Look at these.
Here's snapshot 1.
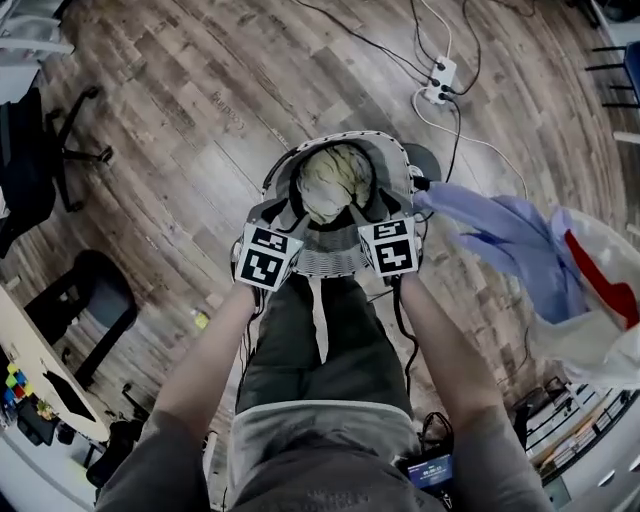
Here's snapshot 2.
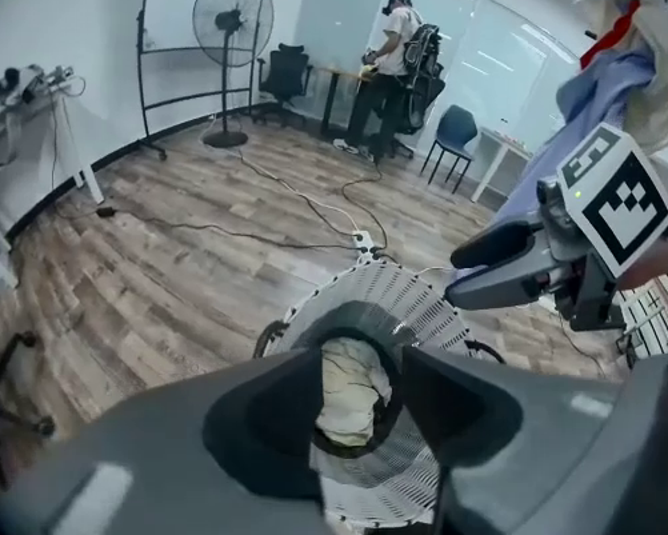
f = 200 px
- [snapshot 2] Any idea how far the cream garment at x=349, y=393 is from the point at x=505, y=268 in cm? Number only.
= 55.7
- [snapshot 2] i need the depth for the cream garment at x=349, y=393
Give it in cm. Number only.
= 53.8
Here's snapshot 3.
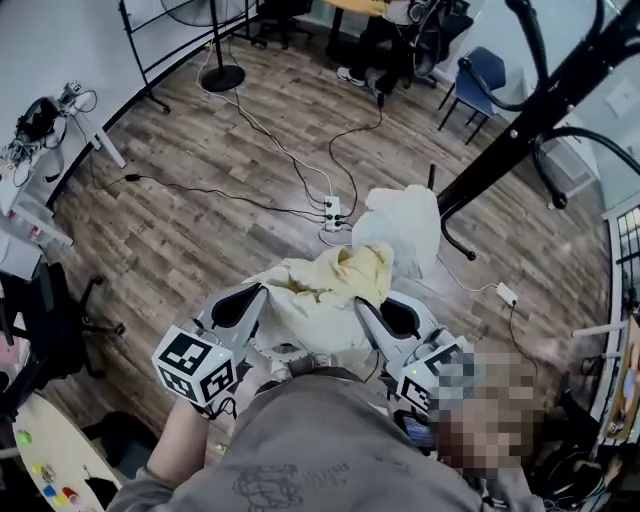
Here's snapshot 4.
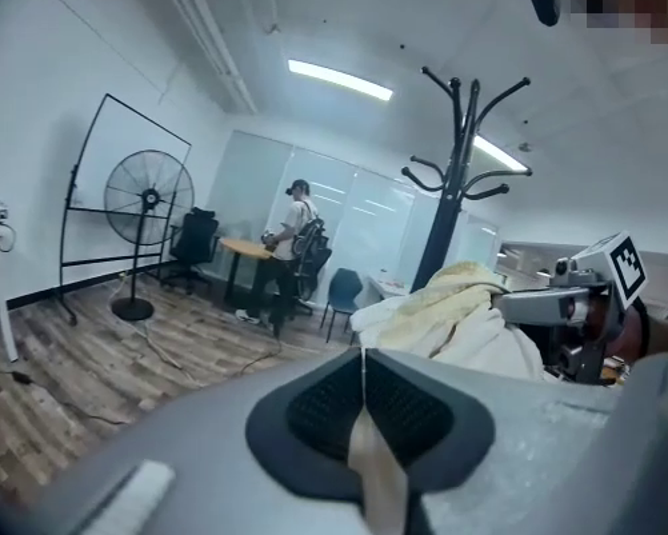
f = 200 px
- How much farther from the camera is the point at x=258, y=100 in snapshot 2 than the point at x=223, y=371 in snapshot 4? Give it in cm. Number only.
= 100.3
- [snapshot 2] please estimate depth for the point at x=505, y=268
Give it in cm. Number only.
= 12.5
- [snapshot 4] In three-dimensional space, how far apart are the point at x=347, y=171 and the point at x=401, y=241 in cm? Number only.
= 148.0
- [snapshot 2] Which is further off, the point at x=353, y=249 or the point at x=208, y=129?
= point at x=208, y=129
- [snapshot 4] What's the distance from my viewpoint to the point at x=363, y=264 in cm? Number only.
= 324.2
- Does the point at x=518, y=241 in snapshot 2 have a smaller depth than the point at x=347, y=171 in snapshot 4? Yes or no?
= Yes
